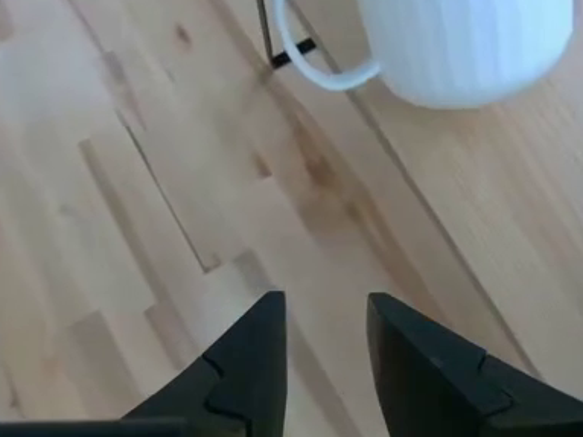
Query: Depth estimate for the point at 189,268, please. Give it in mm.
Result: 399 millimeters
Query: Compute the depth of the mug at pixel 454,15 in camera coordinates. Give it in mm.
Result: 180 millimeters
Query: How much depth separates the point at 297,384 from the point at 47,116, in mm?
Result: 60 millimeters
Query: Depth to the point at 87,54, please. Give it in mm.
Result: 446 millimeters
Query: How distant is the mug at pixel 454,15 from the point at 223,38, in mm?
Result: 300 millimeters
Query: What's the camera's distance to the point at 194,159, in mm?
Result: 418 millimeters
Query: Which of the point at 318,390 and the point at 223,38 is the camera farther from?
Result: the point at 223,38
Query: how far apart the point at 318,390 and the point at 47,116
Give it in mm.
Result: 328 millimeters
